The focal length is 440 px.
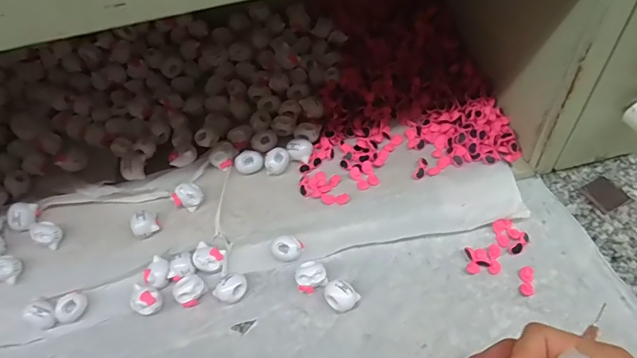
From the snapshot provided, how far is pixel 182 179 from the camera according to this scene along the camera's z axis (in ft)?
1.390

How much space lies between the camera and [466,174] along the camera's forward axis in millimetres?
401

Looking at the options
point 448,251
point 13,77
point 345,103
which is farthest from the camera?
point 13,77

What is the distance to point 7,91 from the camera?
48.6cm

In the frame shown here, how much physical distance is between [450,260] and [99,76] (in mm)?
413

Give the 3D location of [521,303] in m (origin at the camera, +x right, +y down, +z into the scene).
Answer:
(0.158, 0.097, 0.344)

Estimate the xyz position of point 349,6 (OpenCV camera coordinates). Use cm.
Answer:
(3.8, -21.2, 54.5)

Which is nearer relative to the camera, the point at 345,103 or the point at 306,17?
the point at 345,103

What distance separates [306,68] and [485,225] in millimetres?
253

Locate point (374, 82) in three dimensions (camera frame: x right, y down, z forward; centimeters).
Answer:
(6.0, -10.2, 47.1)

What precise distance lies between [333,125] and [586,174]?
240 millimetres

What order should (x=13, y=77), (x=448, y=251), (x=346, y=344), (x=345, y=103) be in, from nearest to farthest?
(x=346, y=344) → (x=448, y=251) → (x=345, y=103) → (x=13, y=77)

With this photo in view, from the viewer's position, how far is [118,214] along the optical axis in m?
0.412

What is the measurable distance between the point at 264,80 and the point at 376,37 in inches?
5.40

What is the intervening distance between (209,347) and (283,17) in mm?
379

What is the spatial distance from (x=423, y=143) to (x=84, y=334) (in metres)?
0.341

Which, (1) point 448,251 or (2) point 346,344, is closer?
(2) point 346,344

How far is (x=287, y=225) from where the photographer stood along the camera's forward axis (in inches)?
15.45

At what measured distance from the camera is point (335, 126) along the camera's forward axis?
1.445 feet

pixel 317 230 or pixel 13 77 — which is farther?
pixel 13 77

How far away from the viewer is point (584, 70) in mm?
309

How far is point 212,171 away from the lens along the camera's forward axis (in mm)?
428

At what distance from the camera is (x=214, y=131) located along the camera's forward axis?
17.37 inches
